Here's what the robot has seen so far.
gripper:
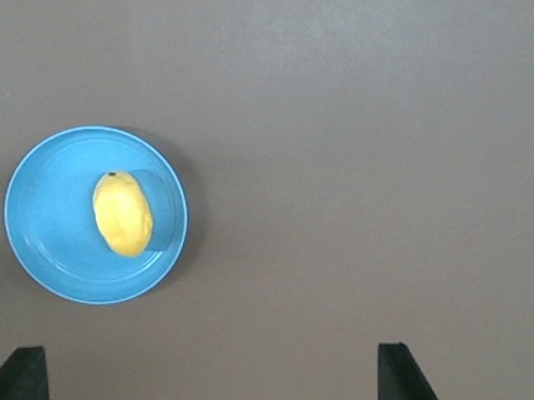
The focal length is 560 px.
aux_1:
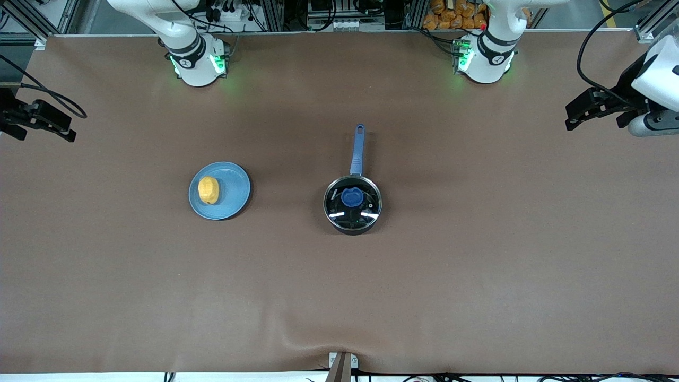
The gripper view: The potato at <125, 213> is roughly 5.4 cm across.
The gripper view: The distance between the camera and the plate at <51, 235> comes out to 62.2 cm.
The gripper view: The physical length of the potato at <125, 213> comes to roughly 8.8 cm.
